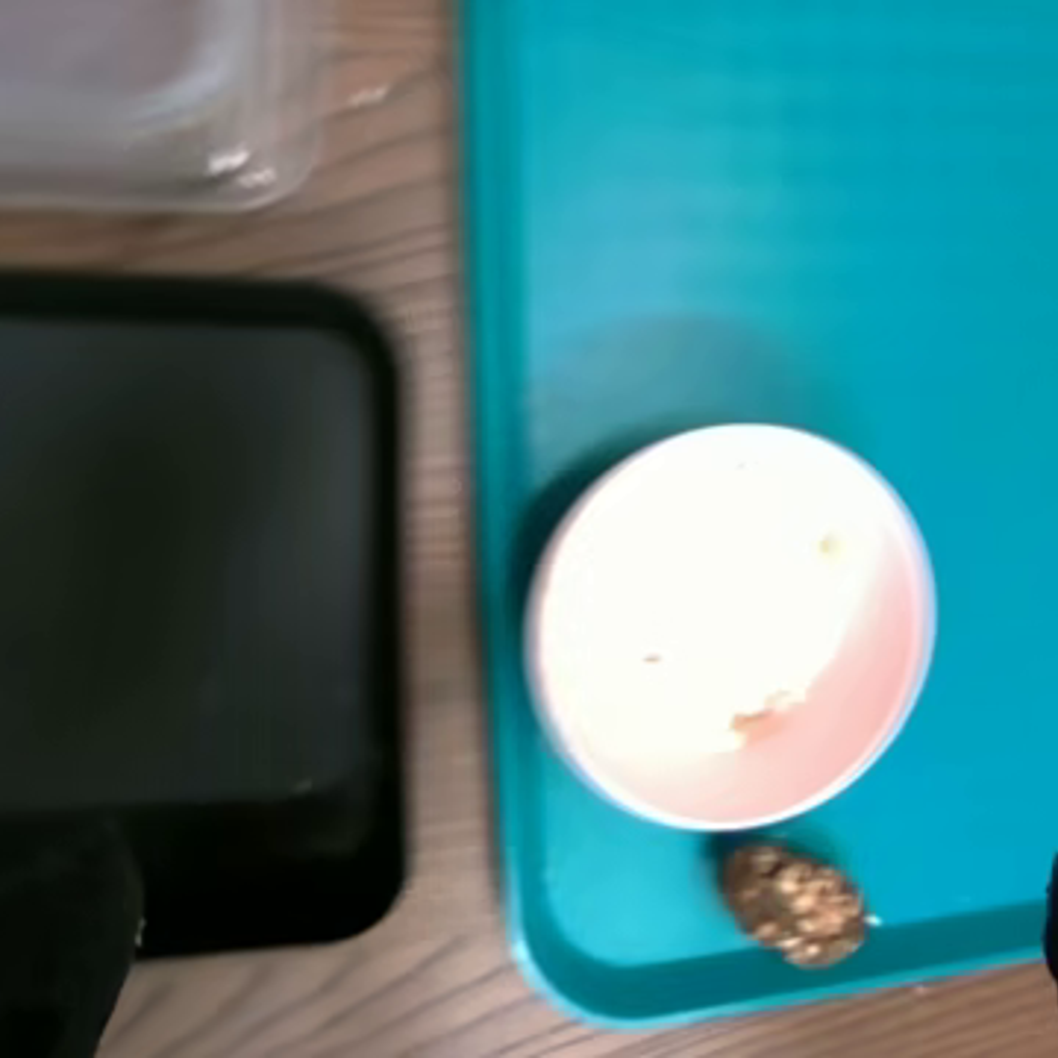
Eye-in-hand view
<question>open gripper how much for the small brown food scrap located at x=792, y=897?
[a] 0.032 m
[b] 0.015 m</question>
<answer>[a]</answer>
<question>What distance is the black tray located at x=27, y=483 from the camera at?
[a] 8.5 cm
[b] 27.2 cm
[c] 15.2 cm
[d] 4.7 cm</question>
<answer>[b]</answer>
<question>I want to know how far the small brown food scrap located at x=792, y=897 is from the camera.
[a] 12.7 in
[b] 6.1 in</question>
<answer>[a]</answer>
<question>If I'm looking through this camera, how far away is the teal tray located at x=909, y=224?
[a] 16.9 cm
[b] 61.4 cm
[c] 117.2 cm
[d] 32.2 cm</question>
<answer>[d]</answer>
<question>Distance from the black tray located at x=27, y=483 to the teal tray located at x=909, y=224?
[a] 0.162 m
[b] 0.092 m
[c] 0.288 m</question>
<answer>[c]</answer>
